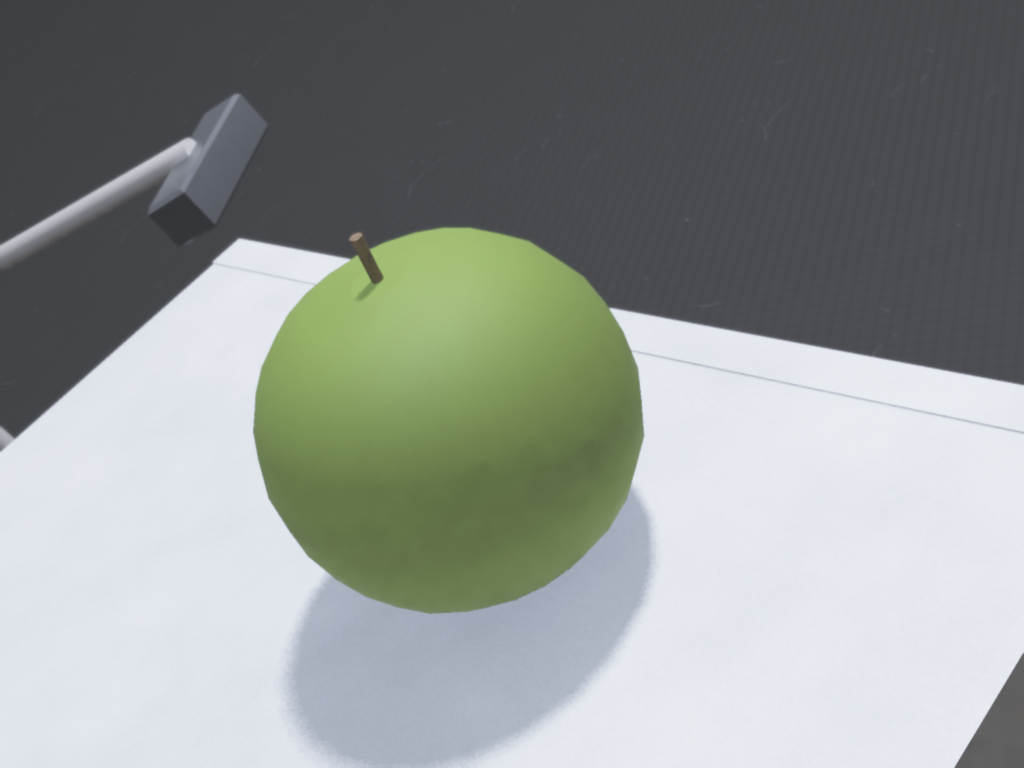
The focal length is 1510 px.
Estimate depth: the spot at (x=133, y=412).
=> 430 millimeters
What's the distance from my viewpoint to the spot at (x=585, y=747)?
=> 279 millimeters
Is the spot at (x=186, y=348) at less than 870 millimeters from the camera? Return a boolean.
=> True
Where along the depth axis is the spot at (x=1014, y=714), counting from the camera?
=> 262 millimeters
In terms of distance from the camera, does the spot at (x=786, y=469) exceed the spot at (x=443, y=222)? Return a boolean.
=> False
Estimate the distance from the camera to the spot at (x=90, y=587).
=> 373 millimeters
